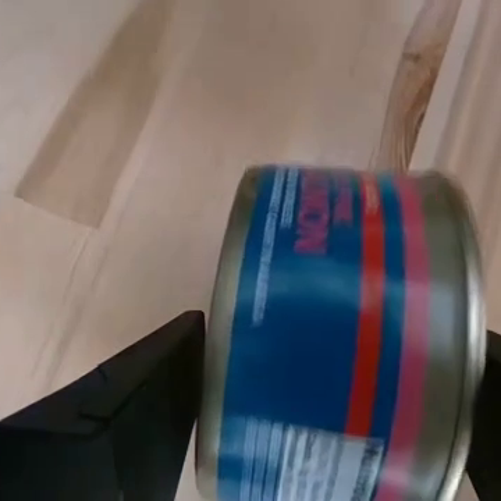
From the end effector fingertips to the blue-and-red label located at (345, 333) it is 3.7 cm.
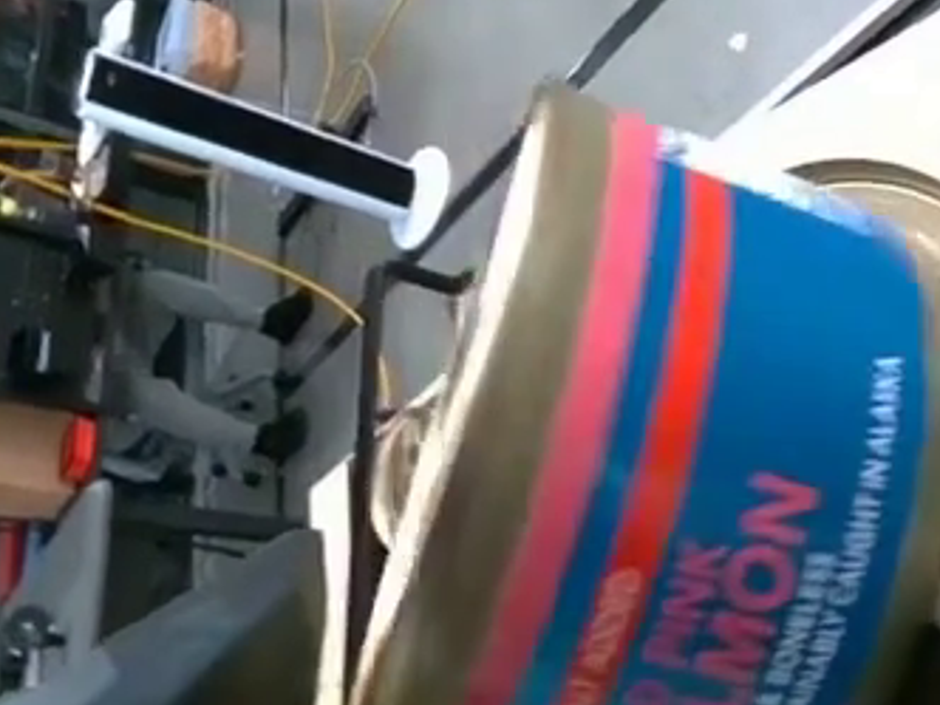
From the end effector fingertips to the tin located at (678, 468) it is 3.9 cm.
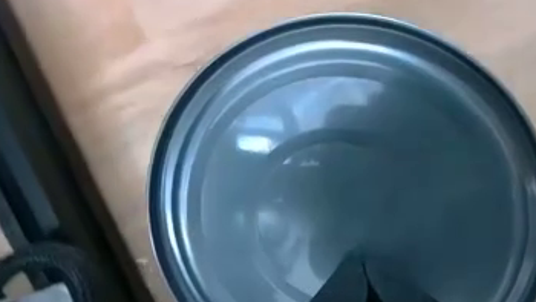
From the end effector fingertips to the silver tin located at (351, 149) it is 3.1 cm.
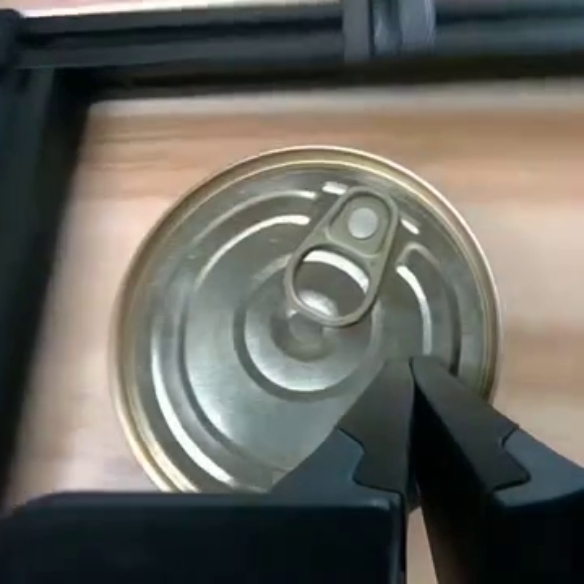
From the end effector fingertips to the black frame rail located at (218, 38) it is 11.5 cm.
